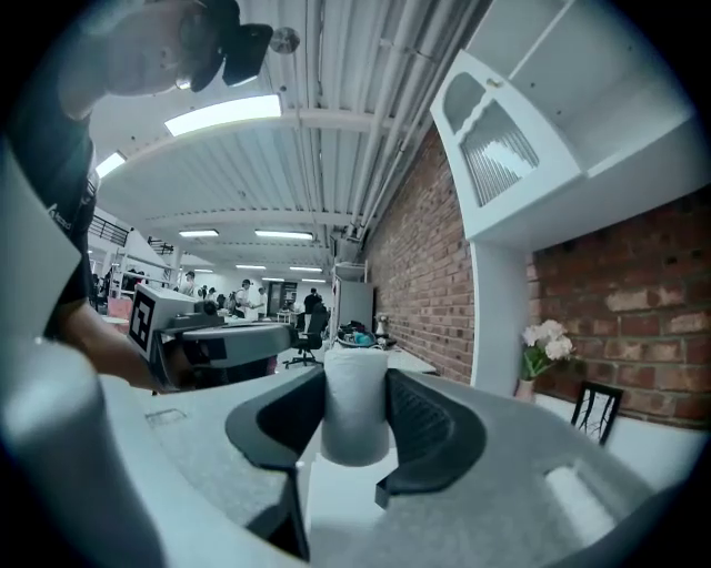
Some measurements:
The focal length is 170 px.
further back: the surface at (x=283, y=281) or the white cylinder: surface at (x=283, y=281)
